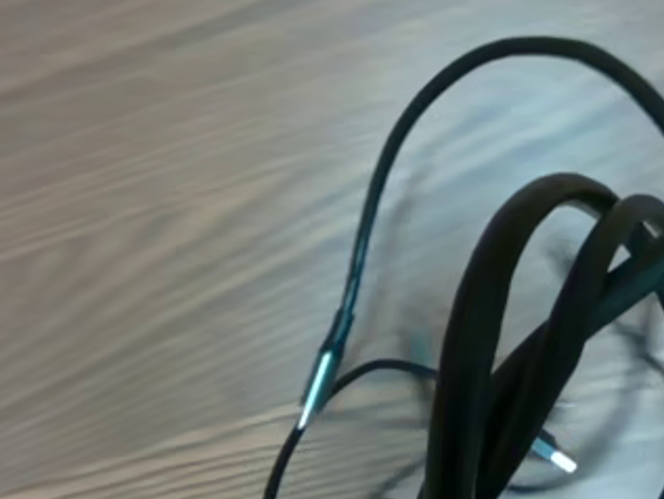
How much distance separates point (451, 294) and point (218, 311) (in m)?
0.128

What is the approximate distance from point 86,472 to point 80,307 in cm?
9.3

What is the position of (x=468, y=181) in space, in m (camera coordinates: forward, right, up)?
(0.360, 0.073, 0.036)

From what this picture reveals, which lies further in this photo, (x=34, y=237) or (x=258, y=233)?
(x=34, y=237)

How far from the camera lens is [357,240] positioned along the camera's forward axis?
371 mm

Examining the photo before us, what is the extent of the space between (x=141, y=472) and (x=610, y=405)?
262 mm

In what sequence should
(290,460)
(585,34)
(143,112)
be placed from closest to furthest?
(585,34) < (290,460) < (143,112)

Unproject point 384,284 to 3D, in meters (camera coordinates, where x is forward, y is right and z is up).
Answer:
(0.367, 0.029, -0.019)

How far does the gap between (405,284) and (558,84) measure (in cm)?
13.3

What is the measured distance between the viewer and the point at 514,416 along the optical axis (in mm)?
93

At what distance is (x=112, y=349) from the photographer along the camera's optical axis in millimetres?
399

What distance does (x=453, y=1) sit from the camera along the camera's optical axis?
36.5 centimetres

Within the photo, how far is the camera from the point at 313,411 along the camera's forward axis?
0.373 m

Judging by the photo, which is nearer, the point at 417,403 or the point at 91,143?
the point at 417,403

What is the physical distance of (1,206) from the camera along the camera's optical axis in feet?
1.365

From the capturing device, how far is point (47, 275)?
16.09 inches

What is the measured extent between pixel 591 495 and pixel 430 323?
0.127 meters

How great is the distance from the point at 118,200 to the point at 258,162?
81 millimetres

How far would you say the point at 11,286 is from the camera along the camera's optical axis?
41.3cm

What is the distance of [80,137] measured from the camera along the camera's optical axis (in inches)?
16.03

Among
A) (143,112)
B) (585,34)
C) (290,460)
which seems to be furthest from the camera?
(143,112)

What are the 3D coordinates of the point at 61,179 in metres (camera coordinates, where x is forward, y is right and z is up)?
(0.409, -0.146, 0.038)

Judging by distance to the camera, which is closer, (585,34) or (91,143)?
(585,34)
